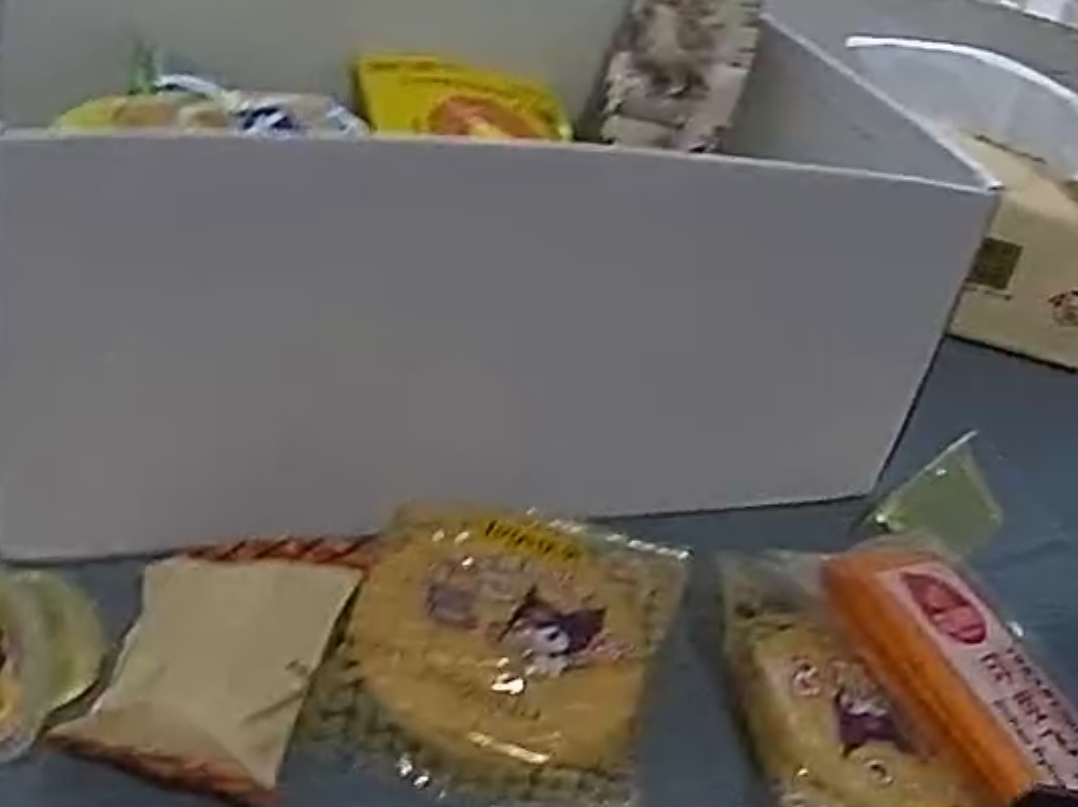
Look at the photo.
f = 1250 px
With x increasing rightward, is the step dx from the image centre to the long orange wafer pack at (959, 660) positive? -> Yes
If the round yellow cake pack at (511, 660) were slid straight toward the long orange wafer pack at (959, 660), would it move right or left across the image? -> Right
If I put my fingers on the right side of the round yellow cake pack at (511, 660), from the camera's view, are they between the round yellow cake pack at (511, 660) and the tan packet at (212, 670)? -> No
